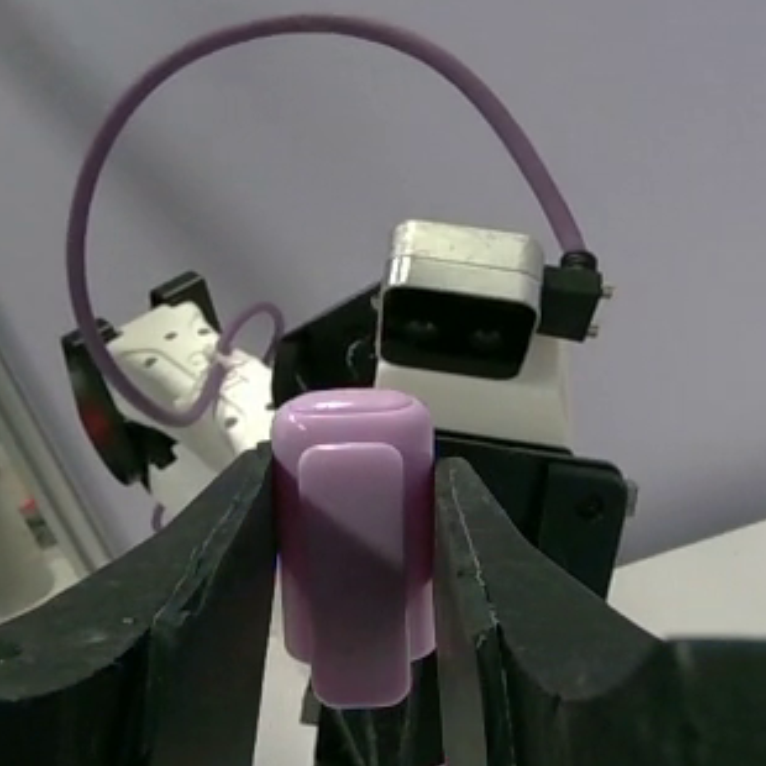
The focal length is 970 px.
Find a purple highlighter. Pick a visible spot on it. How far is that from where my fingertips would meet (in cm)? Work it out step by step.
Where the fingertips would meet: pixel (354, 478), depth ≈ 14.9 cm
Purple highlighter: pixel (352, 448), depth ≈ 13.3 cm
Ahead = object depth − fingertip depth = 13.3 − 14.9 = -1.6 cm
Right of the fingertips ≈ 0.0 cm
Down from the fingertips ≈ -0.6 cm
Straight-line distance = √(ahead² + right² + down²) = √((-1.6)² + 0.0² + (-0.6)²) = 1.7 cm
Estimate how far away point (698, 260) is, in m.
0.78
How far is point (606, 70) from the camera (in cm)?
72.6
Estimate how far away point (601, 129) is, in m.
0.74
